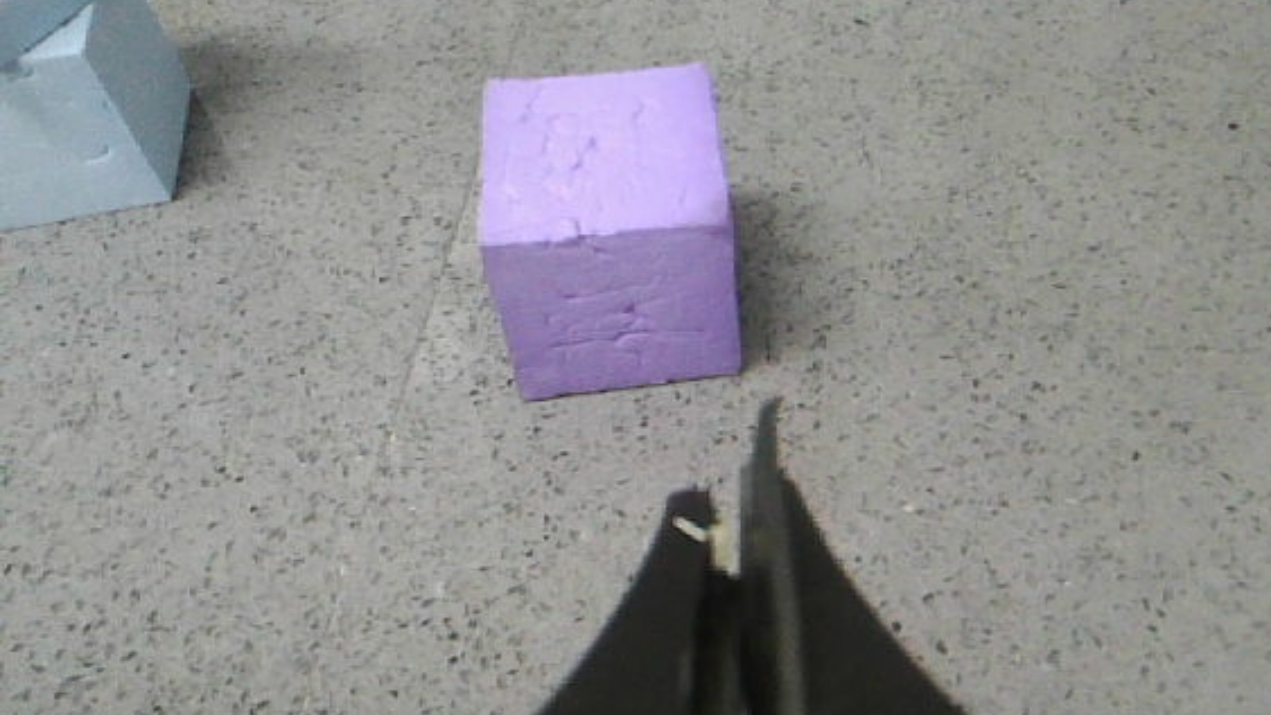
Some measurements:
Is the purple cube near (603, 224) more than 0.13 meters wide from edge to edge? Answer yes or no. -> No
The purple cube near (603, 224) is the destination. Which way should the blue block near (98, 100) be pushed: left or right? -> Right
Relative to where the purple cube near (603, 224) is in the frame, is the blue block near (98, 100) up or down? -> Up
